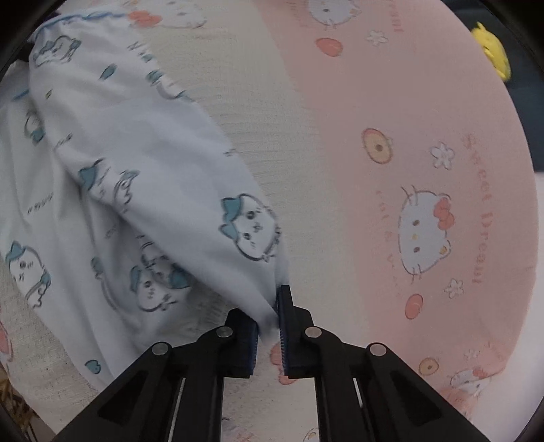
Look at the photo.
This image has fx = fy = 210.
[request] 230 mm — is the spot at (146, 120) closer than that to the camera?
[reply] Yes
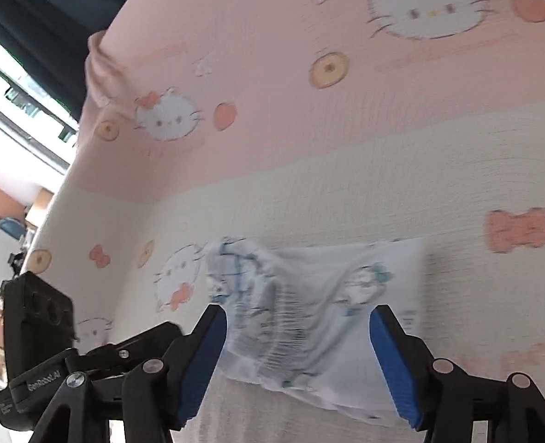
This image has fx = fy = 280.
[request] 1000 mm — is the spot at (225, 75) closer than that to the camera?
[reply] Yes
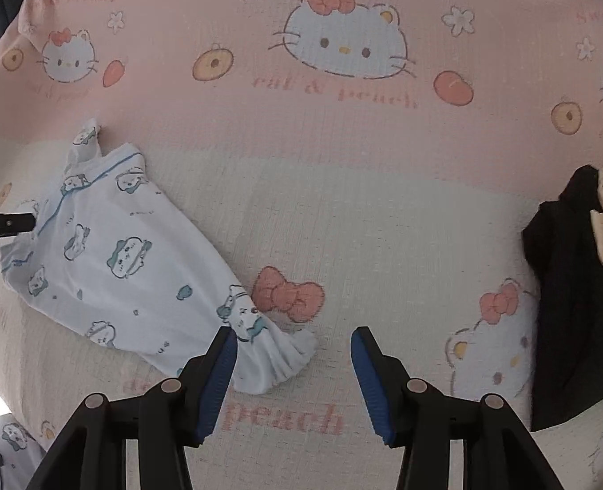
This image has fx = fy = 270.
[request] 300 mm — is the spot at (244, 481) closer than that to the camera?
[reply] Yes
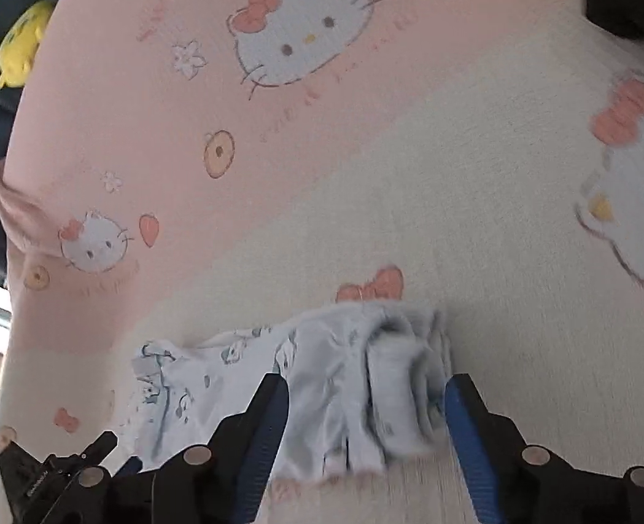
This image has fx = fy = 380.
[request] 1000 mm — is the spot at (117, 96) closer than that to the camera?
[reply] Yes
